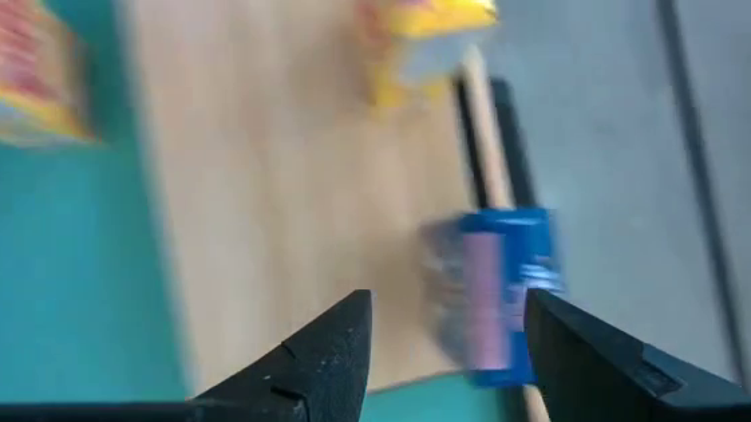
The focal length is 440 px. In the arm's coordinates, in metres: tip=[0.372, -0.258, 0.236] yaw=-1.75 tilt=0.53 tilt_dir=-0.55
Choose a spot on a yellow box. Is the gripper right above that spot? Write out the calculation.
Yellow box: pixel (38, 87)
Spot straight below the gripper: (378, 301)
Offset right in the image ~ -0.187 m
Offset up in the image ~ 0.113 m
Image right, in the arm's axes = (cos(yaw), sin(yaw)) = (cos(-1.75), sin(-1.75)) = (-0.178, -0.984)
Image up, in the arm's axes = (-sin(yaw), cos(yaw)) = (0.984, -0.178)
Move = offset right * image right + offset up * image up = -0.187 * (-0.178, -0.984) + 0.113 * (0.984, -0.178) = (0.144, 0.164) m
Target = tip + move = (0.372, -0.258) + (0.144, 0.164) = (0.516, -0.094) m
Length of the move = sqrt(0.144**2 + 0.164**2) = 0.218 m
Lined up (within 0.02 m)? 0.218 >= 0.02, so no
